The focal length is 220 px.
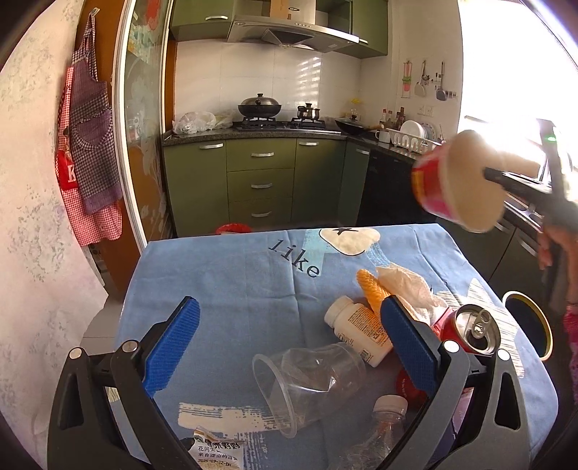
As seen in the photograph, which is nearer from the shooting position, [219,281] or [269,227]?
[219,281]

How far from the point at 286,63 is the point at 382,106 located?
89.8 cm

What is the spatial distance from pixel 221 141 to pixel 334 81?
4.164 ft

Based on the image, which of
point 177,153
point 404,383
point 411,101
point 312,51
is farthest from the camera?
point 312,51

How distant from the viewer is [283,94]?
63.12 inches

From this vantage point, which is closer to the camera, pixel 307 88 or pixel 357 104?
pixel 307 88

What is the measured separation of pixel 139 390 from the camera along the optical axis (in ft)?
0.140

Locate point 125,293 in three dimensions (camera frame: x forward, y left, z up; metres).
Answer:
(0.968, 0.893, -0.301)

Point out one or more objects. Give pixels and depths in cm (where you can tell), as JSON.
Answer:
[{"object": "clear plastic cup", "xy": [311, 380]}, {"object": "orange foam net", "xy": [372, 290]}, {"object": "apron", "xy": [89, 152]}, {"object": "crumpled tissue", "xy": [405, 285], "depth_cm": 23.2}, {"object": "white pill bottle", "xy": [357, 329], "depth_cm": 19.9}, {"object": "wrapper", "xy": [217, 451]}]

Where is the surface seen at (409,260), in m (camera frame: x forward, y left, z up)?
(0.361, -0.226, -0.041)

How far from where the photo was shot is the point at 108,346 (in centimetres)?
77.4

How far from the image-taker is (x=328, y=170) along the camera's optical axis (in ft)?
5.085

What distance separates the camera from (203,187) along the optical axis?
1.337 meters

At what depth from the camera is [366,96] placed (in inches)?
66.11

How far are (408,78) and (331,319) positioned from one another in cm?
197.4

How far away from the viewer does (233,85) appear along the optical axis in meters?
1.441

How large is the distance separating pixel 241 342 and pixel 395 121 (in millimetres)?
1822

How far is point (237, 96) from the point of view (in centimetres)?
150.3
